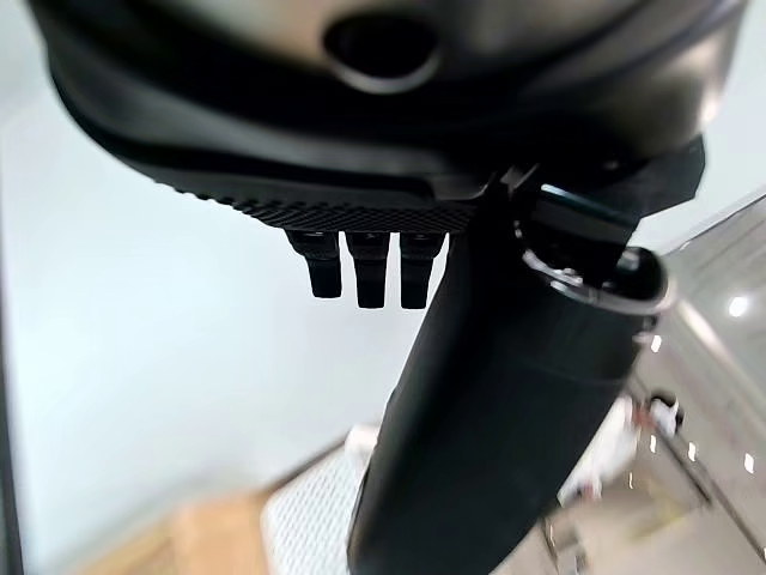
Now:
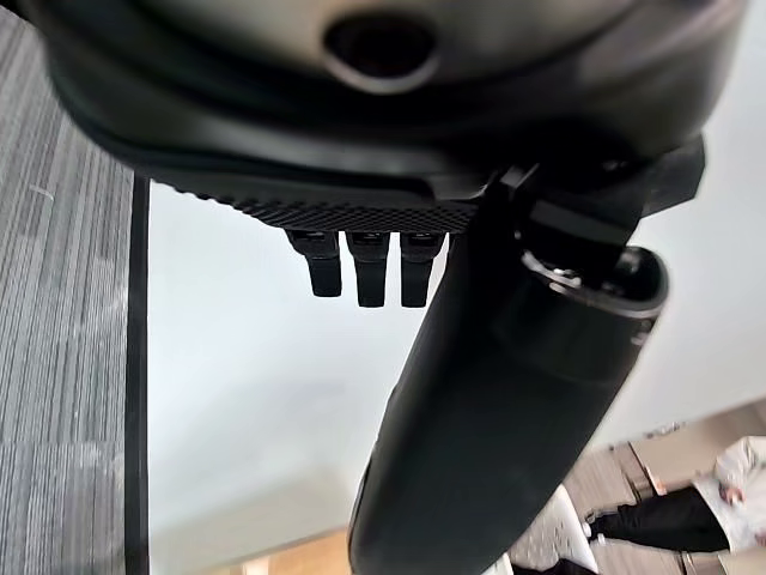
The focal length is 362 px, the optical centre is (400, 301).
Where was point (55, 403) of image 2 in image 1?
out of view
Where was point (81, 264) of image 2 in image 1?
out of view
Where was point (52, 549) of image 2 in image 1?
out of view
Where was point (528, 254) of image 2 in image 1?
on the gripper
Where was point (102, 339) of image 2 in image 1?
out of view
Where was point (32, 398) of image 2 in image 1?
out of view
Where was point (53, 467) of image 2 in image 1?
out of view
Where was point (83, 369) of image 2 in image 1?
out of view
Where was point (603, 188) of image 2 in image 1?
on the gripper
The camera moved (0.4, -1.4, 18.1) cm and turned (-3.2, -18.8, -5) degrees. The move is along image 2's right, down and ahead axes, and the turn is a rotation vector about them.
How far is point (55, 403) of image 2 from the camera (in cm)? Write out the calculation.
In image 1: out of view, so can't triangulate
Depth by eye: about 54.4 cm
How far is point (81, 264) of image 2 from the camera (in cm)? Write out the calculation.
In image 1: out of view, so can't triangulate
Depth by eye: about 66.2 cm
